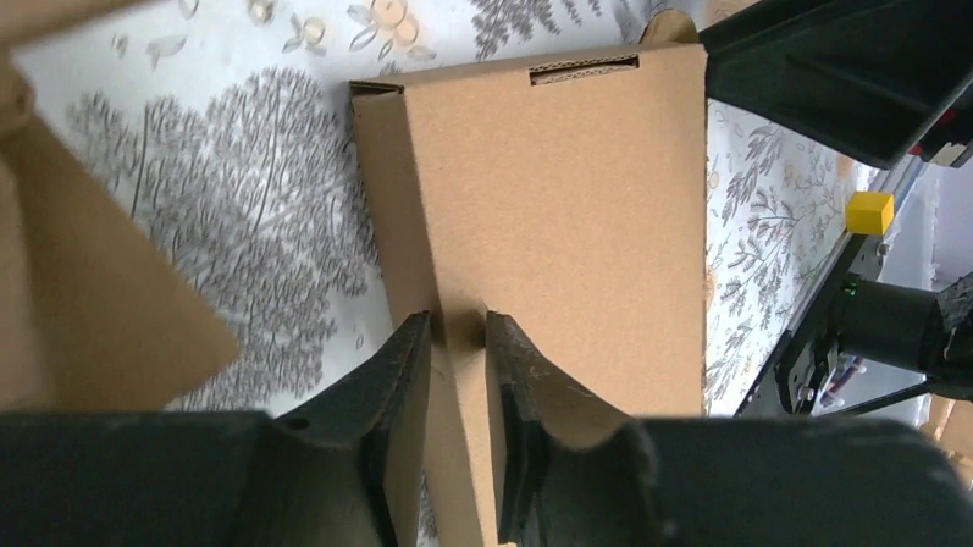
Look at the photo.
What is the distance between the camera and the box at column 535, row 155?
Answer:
0.152 m
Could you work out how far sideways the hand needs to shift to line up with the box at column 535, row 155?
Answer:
0.021 m to the right
